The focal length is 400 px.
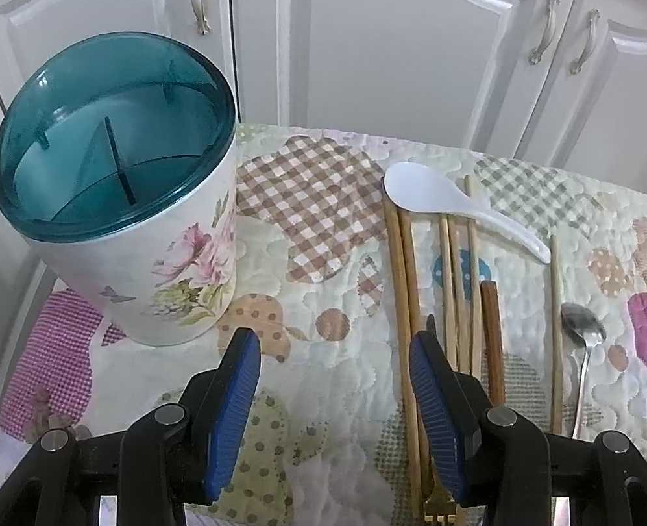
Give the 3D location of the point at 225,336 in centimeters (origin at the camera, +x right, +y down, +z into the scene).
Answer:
(-5.7, 4.3, 22.7)

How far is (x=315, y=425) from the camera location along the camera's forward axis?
7.79 inches

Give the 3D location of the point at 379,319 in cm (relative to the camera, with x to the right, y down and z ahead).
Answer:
(3.3, 3.4, 23.8)

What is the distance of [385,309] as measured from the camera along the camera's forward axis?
242 millimetres

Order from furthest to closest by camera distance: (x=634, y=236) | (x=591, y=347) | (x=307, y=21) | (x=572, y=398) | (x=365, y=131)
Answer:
1. (x=365, y=131)
2. (x=307, y=21)
3. (x=634, y=236)
4. (x=591, y=347)
5. (x=572, y=398)

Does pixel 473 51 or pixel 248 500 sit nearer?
pixel 248 500

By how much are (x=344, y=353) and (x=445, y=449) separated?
0.145 m

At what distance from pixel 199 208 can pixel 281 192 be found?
152 millimetres

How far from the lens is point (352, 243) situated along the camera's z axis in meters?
0.271

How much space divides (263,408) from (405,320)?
97 millimetres

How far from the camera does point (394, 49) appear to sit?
1.498ft

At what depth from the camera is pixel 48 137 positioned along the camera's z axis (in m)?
0.169

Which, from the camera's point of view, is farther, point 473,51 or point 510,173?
point 473,51

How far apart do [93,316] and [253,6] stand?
40.1 centimetres

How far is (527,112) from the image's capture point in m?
0.518

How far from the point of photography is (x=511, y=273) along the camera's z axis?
0.262 m

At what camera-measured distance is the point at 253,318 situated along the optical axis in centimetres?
23.4

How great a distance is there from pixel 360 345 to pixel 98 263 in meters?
0.148

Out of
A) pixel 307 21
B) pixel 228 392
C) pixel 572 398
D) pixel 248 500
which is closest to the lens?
pixel 228 392

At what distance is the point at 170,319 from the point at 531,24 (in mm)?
530

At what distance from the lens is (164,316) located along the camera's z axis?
0.618ft

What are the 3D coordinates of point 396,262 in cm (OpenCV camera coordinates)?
(4.7, -0.1, 25.8)

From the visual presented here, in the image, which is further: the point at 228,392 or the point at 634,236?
the point at 634,236
